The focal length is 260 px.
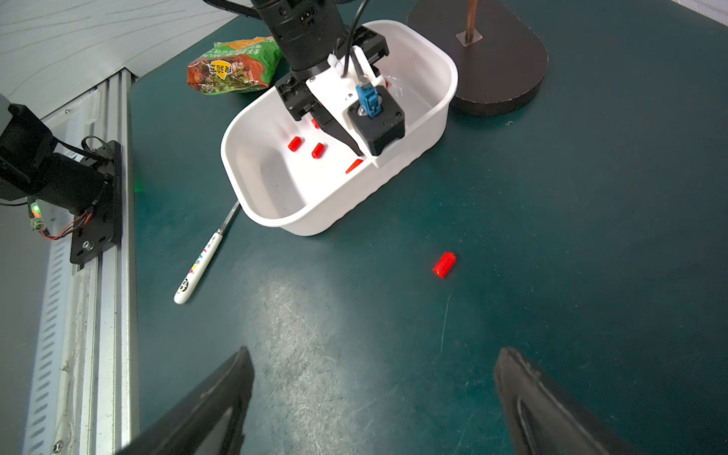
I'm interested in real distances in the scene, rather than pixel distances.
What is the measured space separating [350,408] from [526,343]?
0.158 meters

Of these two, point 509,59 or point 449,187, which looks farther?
point 509,59

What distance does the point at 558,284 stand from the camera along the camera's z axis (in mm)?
225

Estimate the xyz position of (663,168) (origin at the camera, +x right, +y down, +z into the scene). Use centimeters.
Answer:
(28.2, -4.9, 24.3)

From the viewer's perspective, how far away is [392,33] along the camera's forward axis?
303 mm

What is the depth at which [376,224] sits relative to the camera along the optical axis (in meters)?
0.284

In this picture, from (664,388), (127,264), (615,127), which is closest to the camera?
(664,388)

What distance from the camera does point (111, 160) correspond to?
0.410m

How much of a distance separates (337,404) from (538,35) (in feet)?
1.559

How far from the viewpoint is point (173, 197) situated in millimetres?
370

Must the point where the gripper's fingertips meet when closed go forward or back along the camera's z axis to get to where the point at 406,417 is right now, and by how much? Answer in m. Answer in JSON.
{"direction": "forward", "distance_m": 0.116}

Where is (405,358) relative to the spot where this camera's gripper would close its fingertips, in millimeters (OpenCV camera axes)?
(32, 62, 133)

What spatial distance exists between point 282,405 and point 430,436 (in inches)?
5.20

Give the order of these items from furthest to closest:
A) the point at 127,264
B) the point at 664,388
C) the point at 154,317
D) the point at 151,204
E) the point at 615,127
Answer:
the point at 151,204 > the point at 127,264 > the point at 154,317 > the point at 615,127 > the point at 664,388

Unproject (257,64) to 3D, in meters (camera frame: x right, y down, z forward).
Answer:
(-0.157, -0.207, 0.358)

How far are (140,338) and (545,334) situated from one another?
1.376 ft

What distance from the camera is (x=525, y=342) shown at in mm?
214

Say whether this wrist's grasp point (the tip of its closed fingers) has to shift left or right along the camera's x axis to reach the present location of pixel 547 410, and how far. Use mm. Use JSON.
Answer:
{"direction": "right", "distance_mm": 48}

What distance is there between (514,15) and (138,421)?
0.617 metres

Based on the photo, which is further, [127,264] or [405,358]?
[127,264]

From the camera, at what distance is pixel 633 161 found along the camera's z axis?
25.2 centimetres

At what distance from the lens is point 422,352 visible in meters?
0.227

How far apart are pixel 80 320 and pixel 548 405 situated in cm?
48.2

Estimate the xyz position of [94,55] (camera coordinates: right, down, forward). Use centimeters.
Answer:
(-54.4, -30.8, 50.5)

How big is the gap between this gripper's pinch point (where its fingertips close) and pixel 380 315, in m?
0.155

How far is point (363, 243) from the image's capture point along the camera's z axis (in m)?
0.279

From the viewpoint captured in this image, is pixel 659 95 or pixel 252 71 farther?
pixel 252 71
